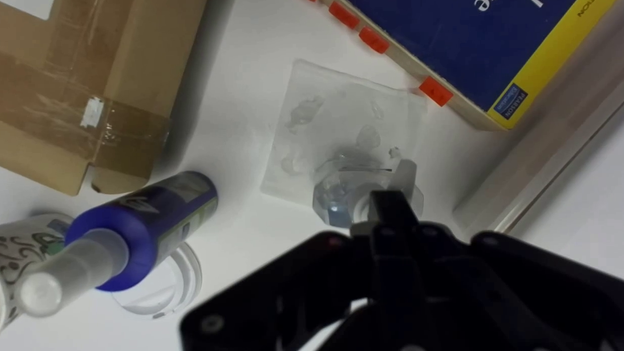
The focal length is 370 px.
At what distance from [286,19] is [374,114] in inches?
4.30

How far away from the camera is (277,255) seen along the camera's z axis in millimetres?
345

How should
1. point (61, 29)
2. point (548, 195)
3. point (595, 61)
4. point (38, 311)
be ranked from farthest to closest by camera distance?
1. point (595, 61)
2. point (61, 29)
3. point (548, 195)
4. point (38, 311)

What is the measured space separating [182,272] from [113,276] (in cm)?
14.3

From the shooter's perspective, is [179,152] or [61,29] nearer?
[61,29]

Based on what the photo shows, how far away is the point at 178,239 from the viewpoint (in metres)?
0.246

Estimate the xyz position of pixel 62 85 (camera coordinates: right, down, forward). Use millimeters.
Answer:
(-180, -65, 271)

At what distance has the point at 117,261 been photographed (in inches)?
7.56

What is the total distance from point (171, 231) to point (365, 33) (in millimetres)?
203

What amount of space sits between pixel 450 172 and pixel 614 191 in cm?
12.6

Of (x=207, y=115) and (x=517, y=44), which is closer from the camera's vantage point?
(x=517, y=44)

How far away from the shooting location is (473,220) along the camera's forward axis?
0.940ft

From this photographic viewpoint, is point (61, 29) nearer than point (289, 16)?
Yes

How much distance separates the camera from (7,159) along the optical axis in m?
0.290

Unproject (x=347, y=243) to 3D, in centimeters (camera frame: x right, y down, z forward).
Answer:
(1.2, 2.2, 12.1)

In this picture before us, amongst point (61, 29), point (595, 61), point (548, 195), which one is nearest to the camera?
point (548, 195)

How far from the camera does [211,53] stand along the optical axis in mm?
315

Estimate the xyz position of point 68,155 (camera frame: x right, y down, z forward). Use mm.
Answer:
(-181, -15, 280)

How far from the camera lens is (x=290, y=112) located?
1.060 feet

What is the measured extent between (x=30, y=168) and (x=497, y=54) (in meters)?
0.370

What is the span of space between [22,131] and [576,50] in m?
0.449

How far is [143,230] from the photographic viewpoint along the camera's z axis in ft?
0.676

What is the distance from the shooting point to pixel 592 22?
0.279 m
